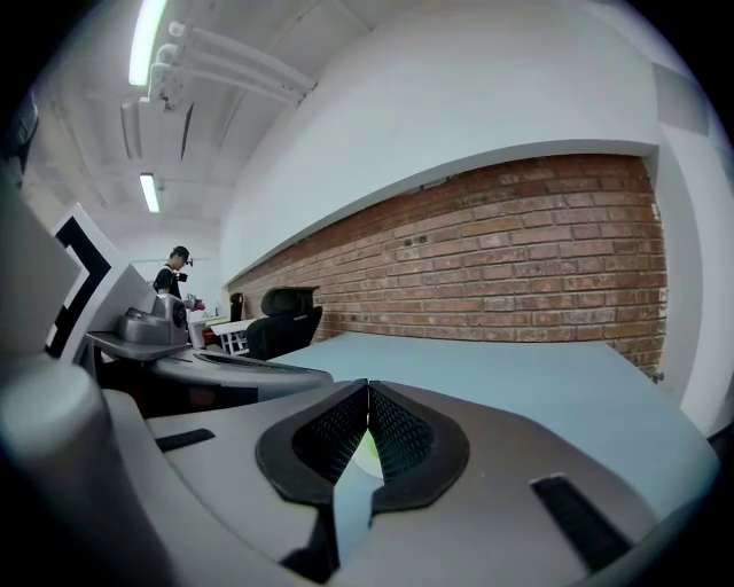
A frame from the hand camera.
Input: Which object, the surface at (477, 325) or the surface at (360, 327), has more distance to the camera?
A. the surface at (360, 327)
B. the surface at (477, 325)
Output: A
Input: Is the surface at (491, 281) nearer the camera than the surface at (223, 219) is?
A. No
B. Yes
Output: B
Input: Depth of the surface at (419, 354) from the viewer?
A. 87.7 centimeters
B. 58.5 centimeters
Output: B
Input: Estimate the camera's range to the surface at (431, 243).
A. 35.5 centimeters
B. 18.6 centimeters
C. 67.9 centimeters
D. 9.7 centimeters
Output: C
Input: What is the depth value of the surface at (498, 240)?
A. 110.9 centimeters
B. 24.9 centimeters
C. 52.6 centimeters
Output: C
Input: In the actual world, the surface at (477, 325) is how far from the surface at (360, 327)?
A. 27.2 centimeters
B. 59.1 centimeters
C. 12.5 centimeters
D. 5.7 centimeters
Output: B
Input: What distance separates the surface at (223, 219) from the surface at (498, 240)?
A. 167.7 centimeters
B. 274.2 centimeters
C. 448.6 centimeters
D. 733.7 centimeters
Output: C
